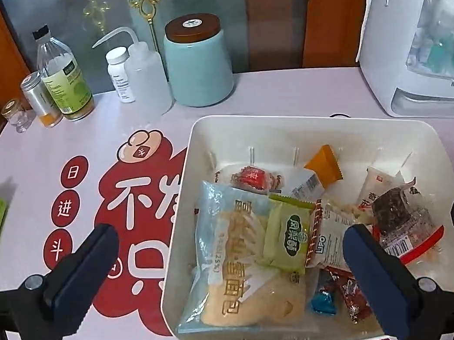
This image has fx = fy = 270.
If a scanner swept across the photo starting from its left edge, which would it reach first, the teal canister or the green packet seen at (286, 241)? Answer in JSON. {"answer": "the teal canister"}
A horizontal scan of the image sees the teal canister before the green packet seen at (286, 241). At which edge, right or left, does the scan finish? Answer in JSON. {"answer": "right"}
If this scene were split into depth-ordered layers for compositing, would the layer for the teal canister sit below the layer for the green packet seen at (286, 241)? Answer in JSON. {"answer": "yes"}
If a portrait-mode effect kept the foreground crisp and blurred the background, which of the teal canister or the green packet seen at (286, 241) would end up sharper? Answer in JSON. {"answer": "the green packet"}
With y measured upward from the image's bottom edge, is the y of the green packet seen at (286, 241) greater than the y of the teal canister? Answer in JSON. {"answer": "no"}
